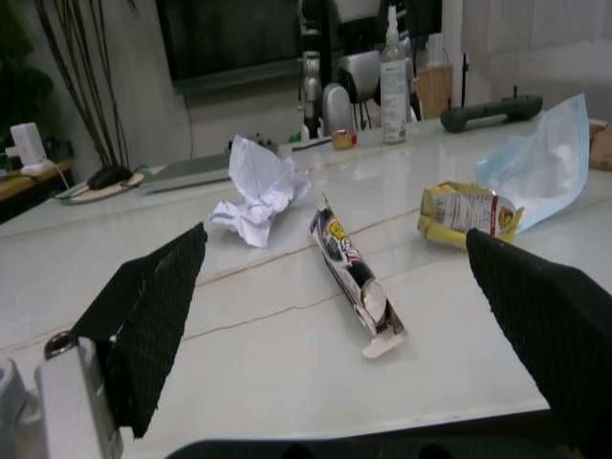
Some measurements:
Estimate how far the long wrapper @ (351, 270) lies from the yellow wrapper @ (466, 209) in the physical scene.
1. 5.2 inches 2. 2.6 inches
1.
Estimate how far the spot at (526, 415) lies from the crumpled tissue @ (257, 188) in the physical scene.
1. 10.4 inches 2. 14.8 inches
2.
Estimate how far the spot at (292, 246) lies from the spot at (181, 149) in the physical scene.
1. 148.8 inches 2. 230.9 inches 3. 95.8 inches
3.
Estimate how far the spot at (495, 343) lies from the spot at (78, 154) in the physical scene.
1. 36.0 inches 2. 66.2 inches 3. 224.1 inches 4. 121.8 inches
4.
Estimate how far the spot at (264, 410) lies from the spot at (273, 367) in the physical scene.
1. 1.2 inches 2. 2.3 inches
1.
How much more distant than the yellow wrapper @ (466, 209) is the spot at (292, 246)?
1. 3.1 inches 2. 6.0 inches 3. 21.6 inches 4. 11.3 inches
1.
